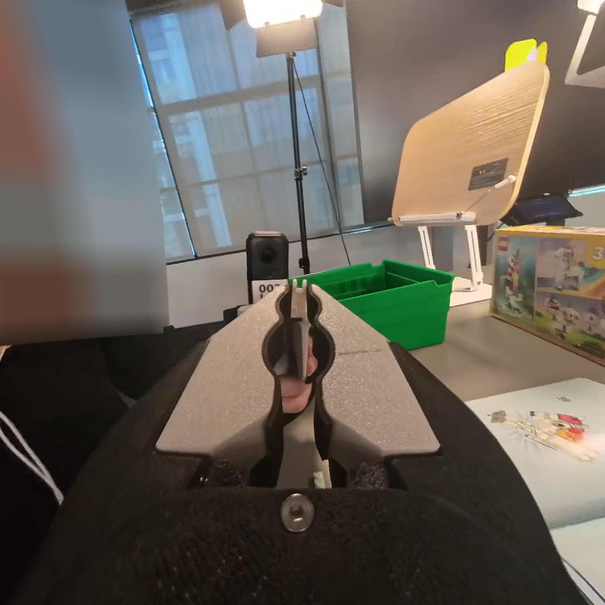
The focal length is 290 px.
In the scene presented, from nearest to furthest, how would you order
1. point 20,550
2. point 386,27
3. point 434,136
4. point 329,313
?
point 329,313 < point 20,550 < point 434,136 < point 386,27

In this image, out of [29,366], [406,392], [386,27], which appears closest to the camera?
[406,392]

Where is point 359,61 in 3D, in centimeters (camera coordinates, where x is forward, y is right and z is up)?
(134.7, 25.7, 108.4)

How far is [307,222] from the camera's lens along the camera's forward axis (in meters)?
2.969

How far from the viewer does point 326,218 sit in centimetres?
296.3

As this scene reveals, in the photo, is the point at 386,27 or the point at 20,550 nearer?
the point at 20,550

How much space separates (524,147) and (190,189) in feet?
9.672

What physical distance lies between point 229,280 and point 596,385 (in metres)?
2.972

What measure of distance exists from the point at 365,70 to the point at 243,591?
173.5 centimetres

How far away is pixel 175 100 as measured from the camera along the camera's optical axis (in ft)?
8.728

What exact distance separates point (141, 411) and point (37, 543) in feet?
0.732

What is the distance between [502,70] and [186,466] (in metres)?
1.923

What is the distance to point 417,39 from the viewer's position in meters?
1.323

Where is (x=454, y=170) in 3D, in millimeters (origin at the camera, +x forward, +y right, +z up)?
(575, 296, 256)

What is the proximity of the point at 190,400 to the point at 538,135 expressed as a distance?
77.86 inches

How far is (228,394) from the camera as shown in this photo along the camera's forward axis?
7.6 centimetres

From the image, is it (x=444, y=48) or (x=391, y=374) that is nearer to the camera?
(x=391, y=374)

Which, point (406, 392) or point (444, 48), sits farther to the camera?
point (444, 48)

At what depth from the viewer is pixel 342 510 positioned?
4.9 centimetres

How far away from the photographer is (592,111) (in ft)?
4.596

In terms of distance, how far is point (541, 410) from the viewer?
10.29 inches

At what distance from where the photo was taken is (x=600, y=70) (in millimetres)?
438

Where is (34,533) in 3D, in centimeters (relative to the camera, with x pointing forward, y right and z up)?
(18.7, -18.1, -15.6)
